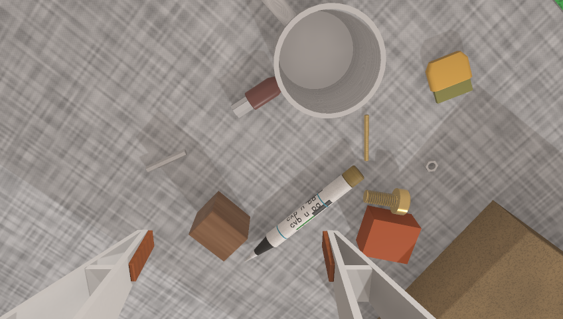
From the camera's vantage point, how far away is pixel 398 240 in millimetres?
340

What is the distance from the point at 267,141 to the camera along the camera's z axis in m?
0.333

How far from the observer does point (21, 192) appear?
0.346 metres

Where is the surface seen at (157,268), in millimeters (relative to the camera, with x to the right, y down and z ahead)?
(-120, 105, 376)

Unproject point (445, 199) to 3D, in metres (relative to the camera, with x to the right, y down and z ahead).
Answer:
(0.150, 0.037, 0.356)

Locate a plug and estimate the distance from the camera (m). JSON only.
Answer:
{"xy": [257, 97], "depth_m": 0.307}

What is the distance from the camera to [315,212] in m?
0.341

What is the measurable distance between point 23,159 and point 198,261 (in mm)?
178

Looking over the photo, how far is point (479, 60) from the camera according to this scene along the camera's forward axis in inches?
12.31

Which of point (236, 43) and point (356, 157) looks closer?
point (236, 43)

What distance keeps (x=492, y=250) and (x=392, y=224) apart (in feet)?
0.276

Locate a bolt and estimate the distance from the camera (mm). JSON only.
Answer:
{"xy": [392, 200], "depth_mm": 337}

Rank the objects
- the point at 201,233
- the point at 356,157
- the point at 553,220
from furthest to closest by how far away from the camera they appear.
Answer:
the point at 553,220
the point at 356,157
the point at 201,233

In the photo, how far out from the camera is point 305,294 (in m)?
0.390

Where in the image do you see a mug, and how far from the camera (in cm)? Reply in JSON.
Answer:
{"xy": [326, 58], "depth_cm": 30.6}

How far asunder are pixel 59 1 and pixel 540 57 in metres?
0.378

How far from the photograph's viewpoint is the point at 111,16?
0.297 meters

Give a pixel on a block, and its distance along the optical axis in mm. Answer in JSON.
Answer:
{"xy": [220, 226], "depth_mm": 316}

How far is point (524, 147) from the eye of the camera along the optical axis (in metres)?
0.339

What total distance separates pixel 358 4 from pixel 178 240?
259 millimetres

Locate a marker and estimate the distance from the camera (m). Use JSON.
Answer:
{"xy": [309, 211], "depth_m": 0.341}

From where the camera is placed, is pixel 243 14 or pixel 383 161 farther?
pixel 383 161
